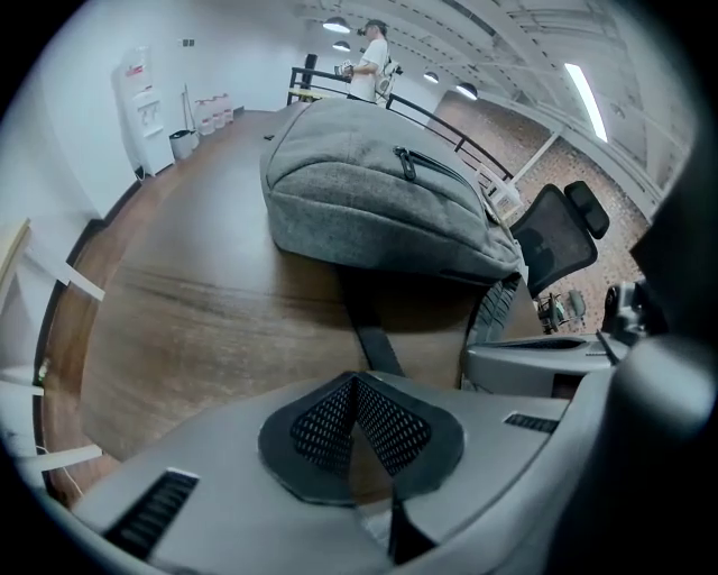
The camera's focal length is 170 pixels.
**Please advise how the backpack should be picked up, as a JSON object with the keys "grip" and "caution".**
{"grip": "Hold it firmly by a strap or a fold of the fabric", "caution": "Lift slowly, as the contents may shift"}

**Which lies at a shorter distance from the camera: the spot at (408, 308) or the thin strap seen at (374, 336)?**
Going with the thin strap seen at (374, 336).

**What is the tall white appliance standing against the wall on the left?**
A water dispenser

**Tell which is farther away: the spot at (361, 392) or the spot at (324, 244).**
The spot at (324, 244) lies farther out.

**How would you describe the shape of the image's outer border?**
Dark and rounded, as from a fisheye lens

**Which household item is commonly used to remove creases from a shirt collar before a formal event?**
A clothes iron

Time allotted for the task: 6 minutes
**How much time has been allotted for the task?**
6 minutes

